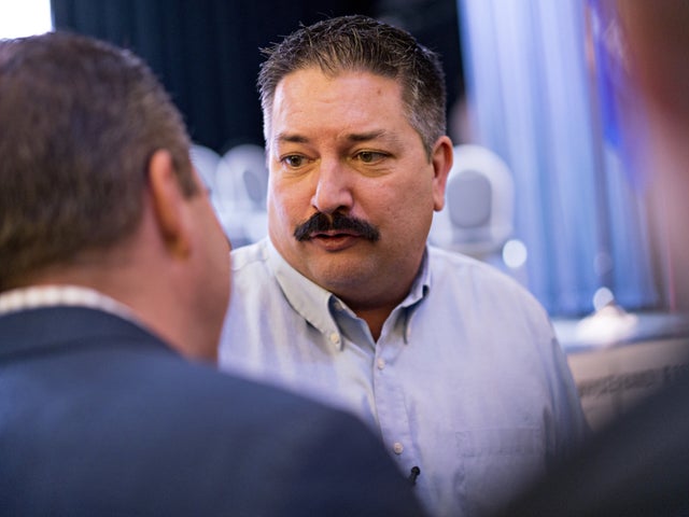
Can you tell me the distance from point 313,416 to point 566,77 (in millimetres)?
6445

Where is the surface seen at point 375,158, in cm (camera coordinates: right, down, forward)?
(6, -19, 177)

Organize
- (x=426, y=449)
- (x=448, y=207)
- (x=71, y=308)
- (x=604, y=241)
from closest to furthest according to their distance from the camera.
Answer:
(x=71, y=308)
(x=426, y=449)
(x=448, y=207)
(x=604, y=241)

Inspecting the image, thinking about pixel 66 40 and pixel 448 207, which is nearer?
pixel 66 40

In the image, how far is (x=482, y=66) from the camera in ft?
23.8

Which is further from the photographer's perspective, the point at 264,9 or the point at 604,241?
the point at 264,9

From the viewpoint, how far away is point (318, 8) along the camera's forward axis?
907 centimetres

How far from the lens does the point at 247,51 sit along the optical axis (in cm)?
863

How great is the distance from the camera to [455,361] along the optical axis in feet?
5.56

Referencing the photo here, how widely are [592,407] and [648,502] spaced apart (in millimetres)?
2517

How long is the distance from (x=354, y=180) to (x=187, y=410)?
44.2 inches

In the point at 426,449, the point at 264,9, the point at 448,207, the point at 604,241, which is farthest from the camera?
the point at 264,9

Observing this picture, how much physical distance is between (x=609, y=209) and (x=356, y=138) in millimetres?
5067

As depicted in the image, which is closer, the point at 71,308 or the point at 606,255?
the point at 71,308

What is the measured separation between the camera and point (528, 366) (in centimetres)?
173

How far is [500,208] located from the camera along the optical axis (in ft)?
17.7

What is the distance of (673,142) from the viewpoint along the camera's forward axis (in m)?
0.35

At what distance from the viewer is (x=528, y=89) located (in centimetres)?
692

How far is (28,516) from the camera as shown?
663 mm

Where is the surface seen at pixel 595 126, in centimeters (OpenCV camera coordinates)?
(181, -95, 651)

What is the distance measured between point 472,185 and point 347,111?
3688mm

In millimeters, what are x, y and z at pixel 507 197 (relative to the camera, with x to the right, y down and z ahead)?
(981, -366, 5448)

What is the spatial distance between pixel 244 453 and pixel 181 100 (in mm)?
7974
